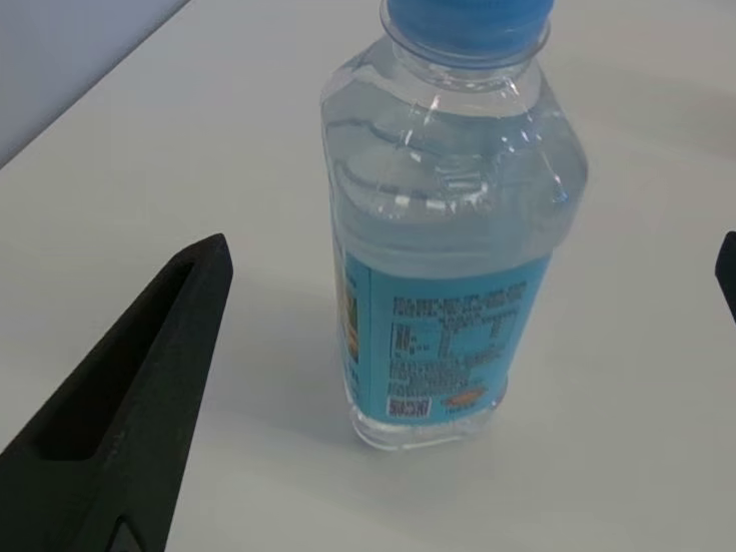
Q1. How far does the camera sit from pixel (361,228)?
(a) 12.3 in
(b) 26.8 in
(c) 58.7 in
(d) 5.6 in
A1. (d)

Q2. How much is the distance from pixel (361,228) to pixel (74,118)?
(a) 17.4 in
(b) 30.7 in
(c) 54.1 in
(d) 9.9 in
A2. (d)

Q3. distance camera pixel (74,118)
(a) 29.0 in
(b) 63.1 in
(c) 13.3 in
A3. (c)

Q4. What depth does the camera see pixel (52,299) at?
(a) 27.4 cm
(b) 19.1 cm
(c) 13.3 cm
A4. (a)

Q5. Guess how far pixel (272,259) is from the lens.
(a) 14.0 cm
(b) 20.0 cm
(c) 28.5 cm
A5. (c)

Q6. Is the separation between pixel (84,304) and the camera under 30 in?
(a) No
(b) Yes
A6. (b)

